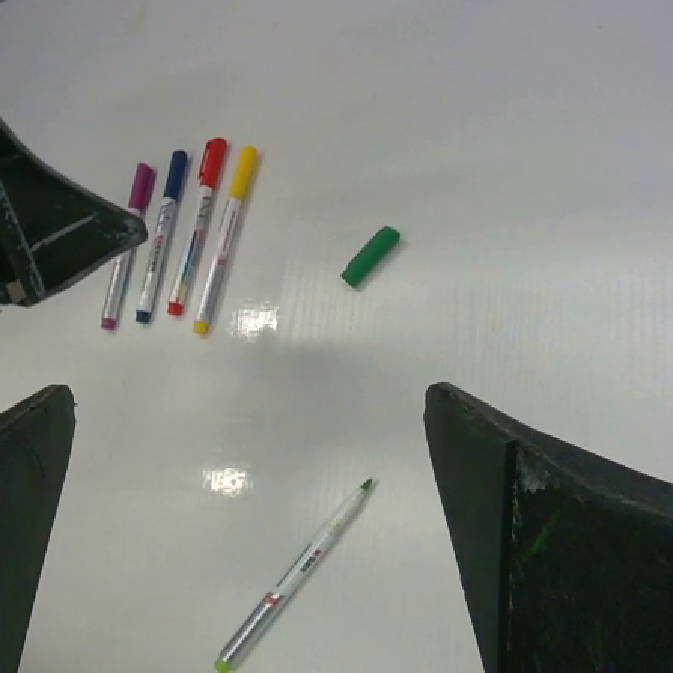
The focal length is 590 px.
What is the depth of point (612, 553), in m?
0.072
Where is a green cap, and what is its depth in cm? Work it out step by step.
Position in the image: (387, 237)
Endpoints: (347, 280), (395, 230)
Apparent size = sqrt((395 - 347)**2 + (280 - 230)**2) = 69 px
Real size ~ 4.1 cm
Distance = focal length * real size / apparent size = 590 * 4.1 / 69 = 35.1 cm
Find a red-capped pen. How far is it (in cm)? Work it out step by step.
Position in the image: (214, 157)
Endpoints: (175, 315), (218, 138)
Apparent size = sqrt((218 - 175)**2 + (315 - 138)**2) = 182 px
Real size ~ 14.0 cm
Distance = focal length * real size / apparent size = 590 * 14.0 / 182 = 45.4 cm
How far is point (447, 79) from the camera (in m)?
0.373
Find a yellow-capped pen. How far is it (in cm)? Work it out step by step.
Position in the image: (247, 157)
Endpoints: (199, 332), (251, 147)
Apparent size = sqrt((251 - 199)**2 + (332 - 147)**2) = 192 px
Real size ~ 14.2 cm
Distance = focal length * real size / apparent size = 590 * 14.2 / 192 = 43.6 cm
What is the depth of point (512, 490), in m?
0.099
